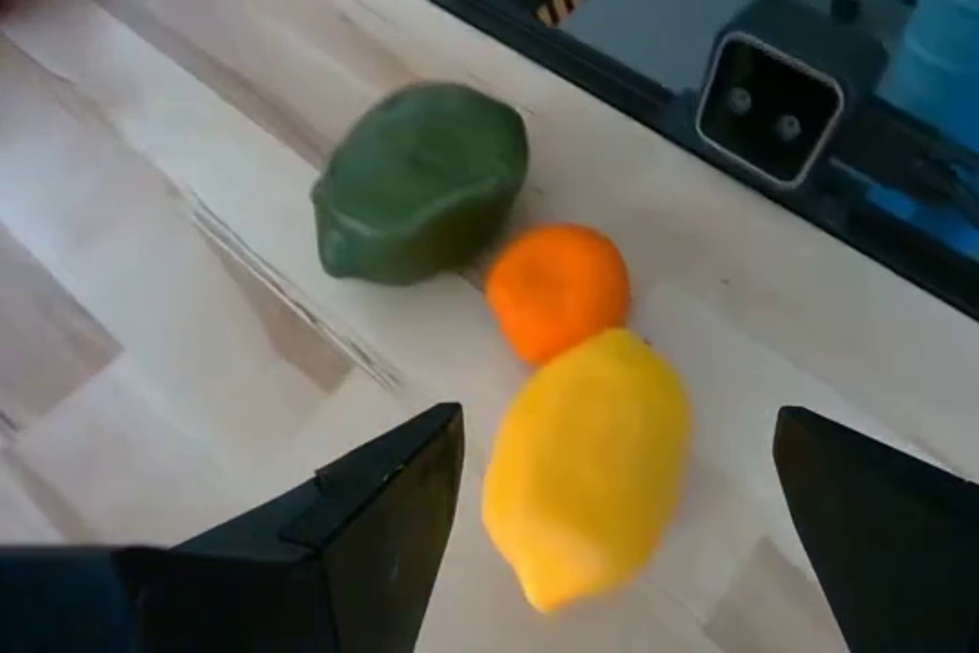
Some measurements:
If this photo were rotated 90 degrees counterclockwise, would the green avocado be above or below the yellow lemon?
below
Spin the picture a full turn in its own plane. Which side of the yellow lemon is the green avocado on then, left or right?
left
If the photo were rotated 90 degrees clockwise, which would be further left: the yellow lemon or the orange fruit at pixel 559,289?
the yellow lemon
